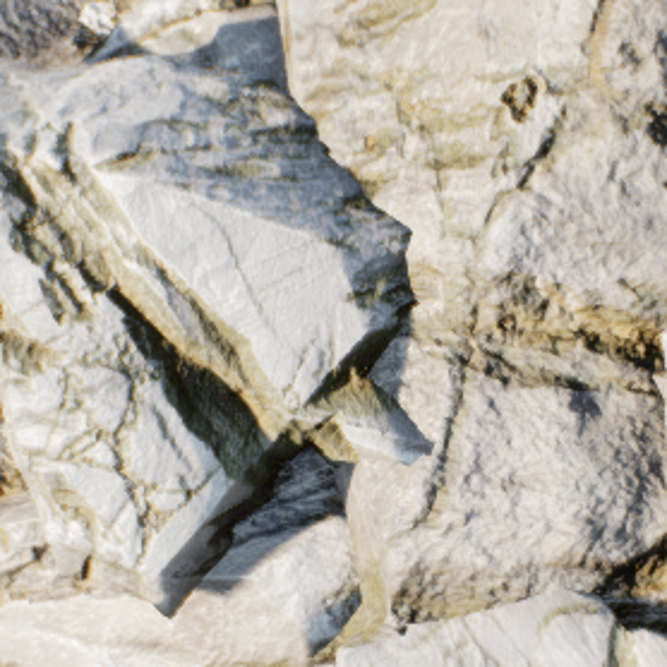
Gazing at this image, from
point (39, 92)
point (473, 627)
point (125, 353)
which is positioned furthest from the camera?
point (39, 92)

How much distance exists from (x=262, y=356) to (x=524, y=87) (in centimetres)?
376

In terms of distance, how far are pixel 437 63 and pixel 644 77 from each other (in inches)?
83.6

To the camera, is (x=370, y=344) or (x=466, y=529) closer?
(x=466, y=529)

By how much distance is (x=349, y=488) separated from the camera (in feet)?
27.2

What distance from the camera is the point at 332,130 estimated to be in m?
9.25

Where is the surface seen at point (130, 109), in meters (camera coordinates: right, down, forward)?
(-2.11, -2.27, 9.10)

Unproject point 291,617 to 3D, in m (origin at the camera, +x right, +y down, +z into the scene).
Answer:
(-0.46, 3.19, 8.17)

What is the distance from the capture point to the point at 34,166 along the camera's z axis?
28.2 ft

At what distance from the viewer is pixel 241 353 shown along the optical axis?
828 cm

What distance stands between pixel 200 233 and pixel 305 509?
10.1ft

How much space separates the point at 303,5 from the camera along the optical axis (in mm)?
9809

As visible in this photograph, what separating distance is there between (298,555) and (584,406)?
3.48 meters

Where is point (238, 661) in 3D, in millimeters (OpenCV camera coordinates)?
(-1060, 3704, 8224)

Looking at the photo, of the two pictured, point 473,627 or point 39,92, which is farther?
point 39,92

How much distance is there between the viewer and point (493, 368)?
25.7 ft

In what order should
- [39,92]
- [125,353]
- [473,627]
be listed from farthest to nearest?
[39,92], [125,353], [473,627]

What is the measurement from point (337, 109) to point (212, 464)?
4.22 meters

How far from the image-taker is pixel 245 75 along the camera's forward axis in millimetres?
9845

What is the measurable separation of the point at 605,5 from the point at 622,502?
4895 millimetres

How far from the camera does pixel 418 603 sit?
762 centimetres

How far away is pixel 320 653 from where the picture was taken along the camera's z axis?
8020 millimetres
